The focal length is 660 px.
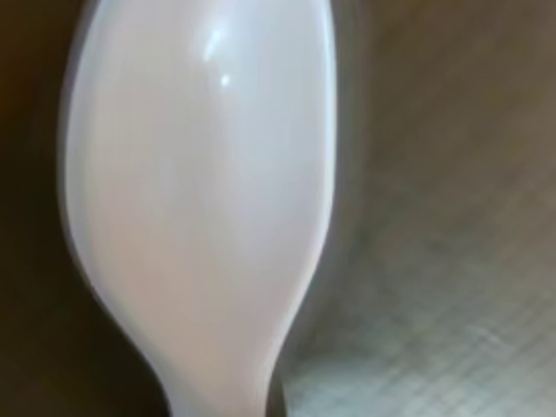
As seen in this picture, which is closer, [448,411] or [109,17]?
[109,17]

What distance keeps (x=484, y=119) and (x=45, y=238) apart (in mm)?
59

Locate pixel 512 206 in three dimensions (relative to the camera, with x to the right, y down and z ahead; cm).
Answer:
(3.2, 0.0, 9.3)

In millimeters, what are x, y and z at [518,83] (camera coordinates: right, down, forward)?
(31, -16, 89)

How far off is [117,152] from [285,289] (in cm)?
2.8

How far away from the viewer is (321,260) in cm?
9.0

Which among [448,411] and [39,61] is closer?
[39,61]

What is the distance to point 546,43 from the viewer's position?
0.289 ft

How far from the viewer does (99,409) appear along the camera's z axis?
0.294ft

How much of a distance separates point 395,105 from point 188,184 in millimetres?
28

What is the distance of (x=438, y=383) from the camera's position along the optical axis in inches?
3.83

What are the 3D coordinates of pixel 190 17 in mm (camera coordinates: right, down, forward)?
(-11, -23, 79)

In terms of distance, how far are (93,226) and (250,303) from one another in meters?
0.023

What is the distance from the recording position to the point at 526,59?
0.088 meters

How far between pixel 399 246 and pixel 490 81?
0.079ft

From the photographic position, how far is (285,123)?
0.273ft

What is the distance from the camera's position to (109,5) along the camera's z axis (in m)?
0.077

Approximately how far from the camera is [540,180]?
9.2 cm

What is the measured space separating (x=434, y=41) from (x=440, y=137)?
0.012 metres

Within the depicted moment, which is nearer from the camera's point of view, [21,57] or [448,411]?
[21,57]

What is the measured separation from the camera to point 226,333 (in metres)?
0.088
